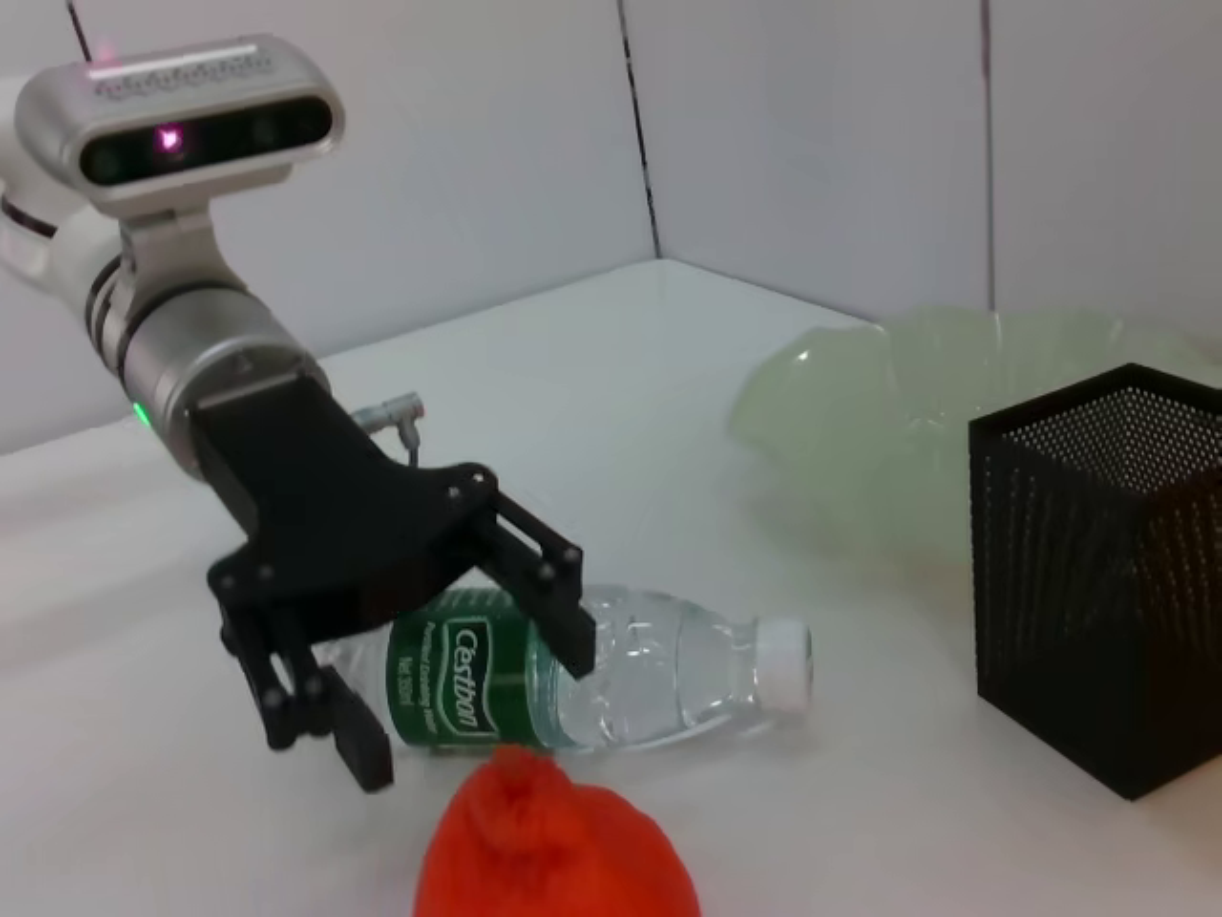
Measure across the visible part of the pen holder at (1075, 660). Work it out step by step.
True size ≈ 13.1 cm
Edge pixels: (1095, 379), (1095, 776)
Apparent size = 776 - 379 = 397 px
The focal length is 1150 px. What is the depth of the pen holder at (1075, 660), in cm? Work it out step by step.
Depth = focal length × true size / apparent size = 1150 × 13.1 / 397 = 37.9 cm
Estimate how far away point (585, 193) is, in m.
1.002
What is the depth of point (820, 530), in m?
0.556
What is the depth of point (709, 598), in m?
0.516
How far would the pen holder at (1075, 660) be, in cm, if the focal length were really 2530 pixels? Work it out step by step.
Depth = focal length × true size / apparent size = 2530 × 13.1 / 397 = 83.5 cm
